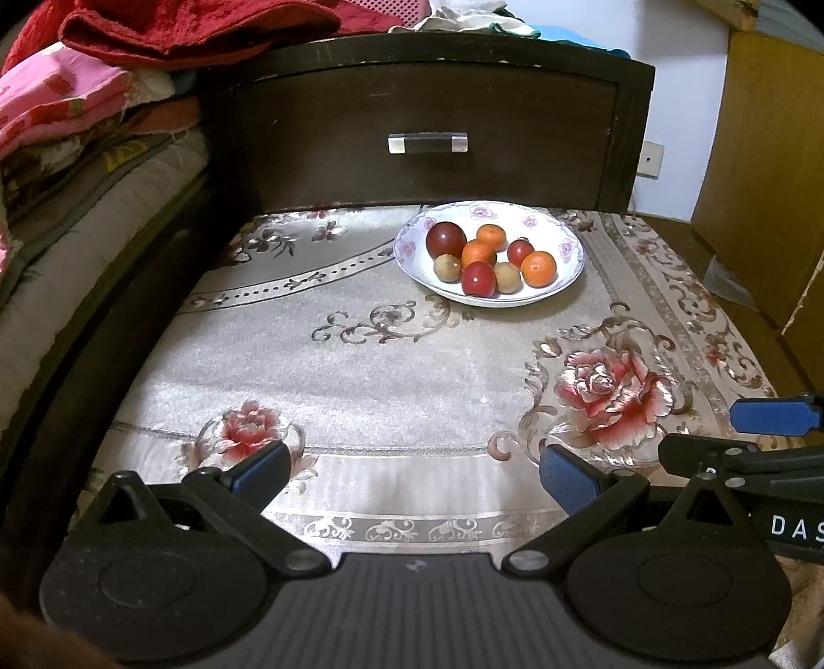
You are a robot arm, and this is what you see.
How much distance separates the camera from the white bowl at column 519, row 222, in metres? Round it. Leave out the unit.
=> 0.40
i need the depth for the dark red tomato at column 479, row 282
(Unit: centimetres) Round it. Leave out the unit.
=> 31
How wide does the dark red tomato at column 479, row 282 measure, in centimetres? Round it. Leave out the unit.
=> 3
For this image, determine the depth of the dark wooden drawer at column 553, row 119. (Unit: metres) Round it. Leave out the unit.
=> 0.36
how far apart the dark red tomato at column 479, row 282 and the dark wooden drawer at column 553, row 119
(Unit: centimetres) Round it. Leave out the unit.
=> 25
